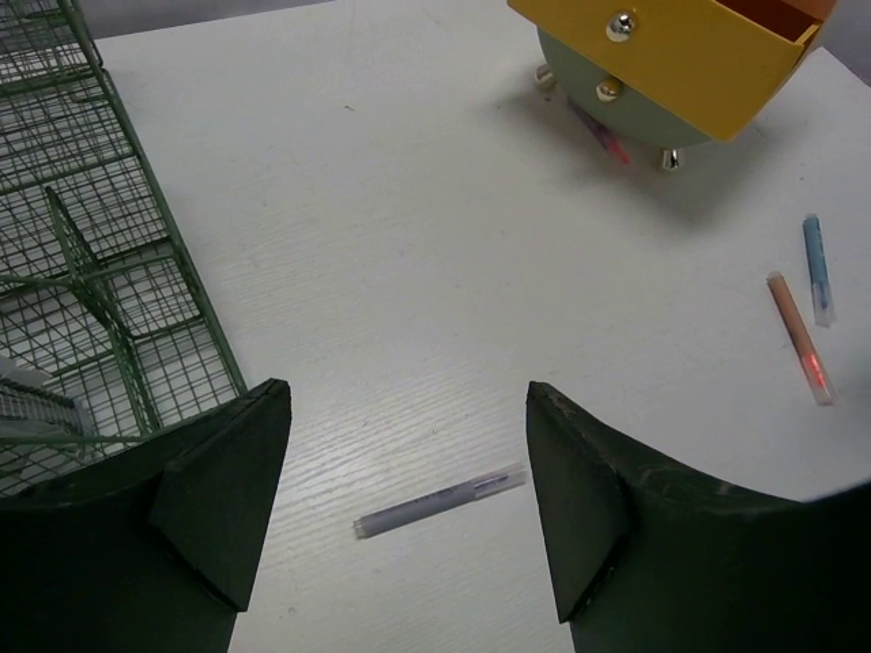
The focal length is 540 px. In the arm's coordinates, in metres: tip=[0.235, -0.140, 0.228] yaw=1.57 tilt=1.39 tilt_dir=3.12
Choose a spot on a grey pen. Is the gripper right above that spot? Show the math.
Grey pen: pixel (497, 482)
Going straight down, the gripper lands at: (377, 525)
Offset right in the picture ~ 0.081 m
Offset up in the picture ~ 0.030 m
Picture right, in the arm's axes = (cos(yaw), sin(yaw)) = (cos(1.57), sin(1.57)) = (0.001, 1.000)
Picture up, in the arm's axes = (-sin(yaw), cos(yaw)) = (-1.000, 0.001)
Move = offset right * picture right + offset up * picture up = 0.081 * (0.001, 1.000) + 0.030 * (-1.000, 0.001) = (-0.030, 0.081) m
Target = tip + move = (0.235, -0.140) + (-0.030, 0.081) = (0.205, -0.059) m
Distance to move = sqrt((-0.030)**2 + 0.081**2) = 0.086 m
Lined up (within 0.02 m)? 0.086 >= 0.02, so no
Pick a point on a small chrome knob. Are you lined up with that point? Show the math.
Small chrome knob: pixel (621, 26)
Going straight down, the gripper lands at: (377, 525)
Offset right in the picture ~ 0.154 m
Offset up in the picture ~ 0.323 m
Picture right, in the arm's axes = (cos(yaw), sin(yaw)) = (cos(1.57), sin(1.57)) = (0.001, 1.000)
Picture up, in the arm's axes = (-sin(yaw), cos(yaw)) = (-1.000, 0.001)
Move = offset right * picture right + offset up * picture up = 0.154 * (0.001, 1.000) + 0.323 * (-1.000, 0.001) = (-0.323, 0.154) m
Target = tip + move = (0.235, -0.140) + (-0.323, 0.154) = (-0.088, 0.014) m
Distance to move = sqrt((-0.323)**2 + 0.154**2) = 0.358 m
Lined up (within 0.02 m)? 0.358 >= 0.02, so no
